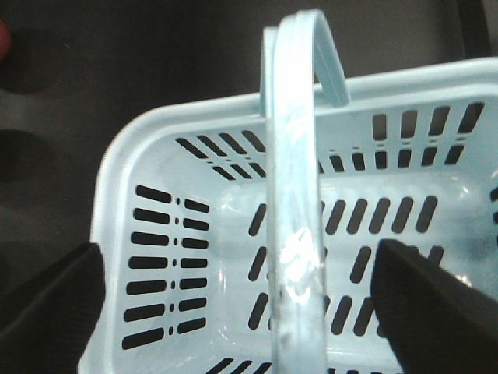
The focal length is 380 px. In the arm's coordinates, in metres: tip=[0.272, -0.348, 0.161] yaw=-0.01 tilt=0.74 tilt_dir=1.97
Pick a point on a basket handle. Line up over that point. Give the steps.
Basket handle: at (301, 42)
Going straight down, the gripper lands at: (326, 279)
Error right in the image: about 0.023 m (as if seen from straight overhead; perspective puts the point's pixel left of the landing spot)
Error up in the image: about 0.066 m
Image right, in the arm's axes = (cos(yaw), sin(yaw)) = (cos(-0.01), sin(-0.01)) = (1.000, -0.010)
Image up, in the arm's axes = (-sin(yaw), cos(yaw)) = (0.010, 1.000)
Move = error right * image right + error up * image up = 0.023 * (1.000, -0.010) + 0.066 * (0.010, 1.000) = (0.024, 0.066) m
Target = tip + move = (0.272, -0.348) + (0.024, 0.066) = (0.296, -0.282) m
Distance to move = sqrt(0.024^2 + 0.066^2) = 0.070 m
Lined up before the move (within 0.02 m)? 0.070 >= 0.02, so no
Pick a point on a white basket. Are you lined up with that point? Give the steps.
White basket: at (407, 156)
Going straight down, the gripper lands at: (326, 279)
Error right in the image: about 0.069 m
Error up in the image: about 0.091 m
Image right, in the arm's axes = (cos(yaw), sin(yaw)) = (cos(-0.01), sin(-0.01)) = (1.000, -0.010)
Image up, in the arm's axes = (-sin(yaw), cos(yaw)) = (0.010, 1.000)
Move = error right * image right + error up * image up = 0.069 * (1.000, -0.010) + 0.091 * (0.010, 1.000) = (0.070, 0.090) m
Target = tip + move = (0.272, -0.348) + (0.070, 0.090) = (0.342, -0.258) m
Distance to move = sqrt(0.070^2 + 0.090^2) = 0.114 m
Lined up (within 0.02 m)? 0.114 >= 0.02, so no
